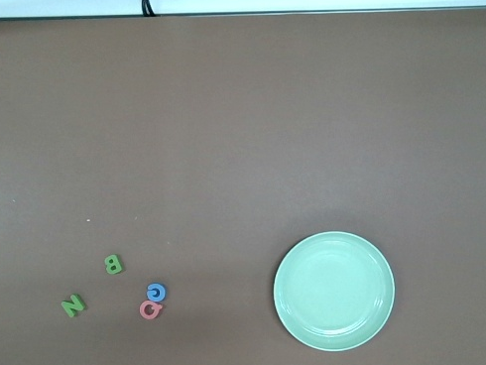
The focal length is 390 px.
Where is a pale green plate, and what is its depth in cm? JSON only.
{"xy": [333, 291], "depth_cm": 64.7}
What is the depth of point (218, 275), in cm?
65.4
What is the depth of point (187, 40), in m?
0.640
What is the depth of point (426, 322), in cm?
65.0
